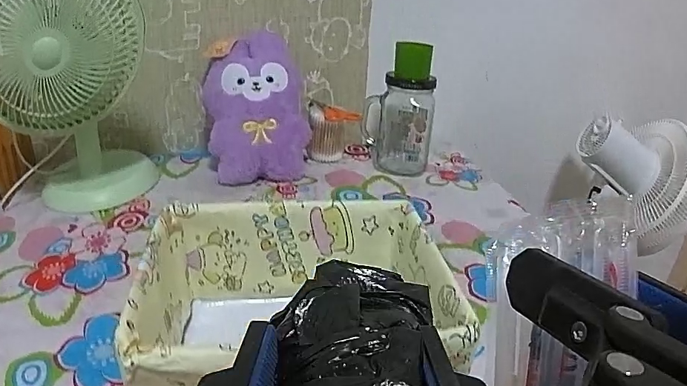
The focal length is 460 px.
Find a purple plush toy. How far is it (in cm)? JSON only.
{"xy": [252, 110], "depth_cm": 57.5}
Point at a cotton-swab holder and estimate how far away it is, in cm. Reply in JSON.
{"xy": [326, 136], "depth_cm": 65.5}
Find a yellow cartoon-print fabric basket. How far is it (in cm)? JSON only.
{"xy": [290, 251], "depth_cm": 35.6}
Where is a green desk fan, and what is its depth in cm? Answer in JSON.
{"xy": [60, 84], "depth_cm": 40.0}
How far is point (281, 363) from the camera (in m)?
0.114
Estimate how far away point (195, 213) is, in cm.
33.2
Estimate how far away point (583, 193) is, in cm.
94.3
